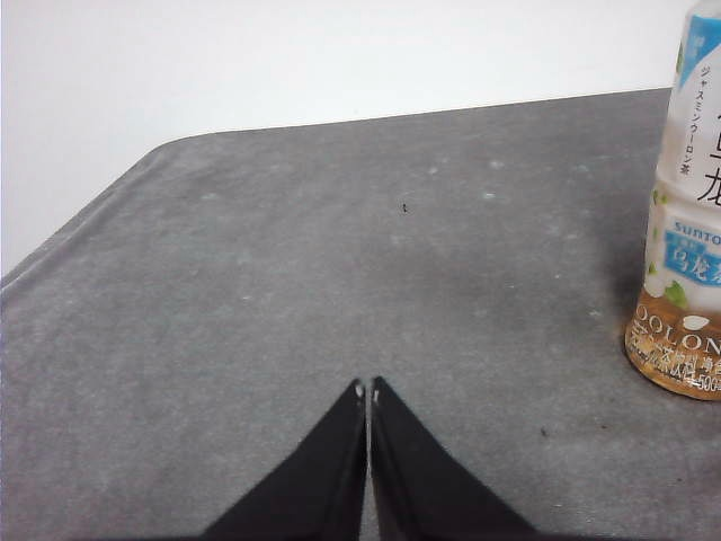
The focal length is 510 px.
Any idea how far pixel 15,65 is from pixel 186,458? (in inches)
25.9 inches.

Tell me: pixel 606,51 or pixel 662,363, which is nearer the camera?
Pixel 662,363.

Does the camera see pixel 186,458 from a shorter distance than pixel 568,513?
Nope.

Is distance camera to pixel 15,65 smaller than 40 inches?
Yep.

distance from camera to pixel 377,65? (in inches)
25.1 inches.

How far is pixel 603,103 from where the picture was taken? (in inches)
24.7 inches.

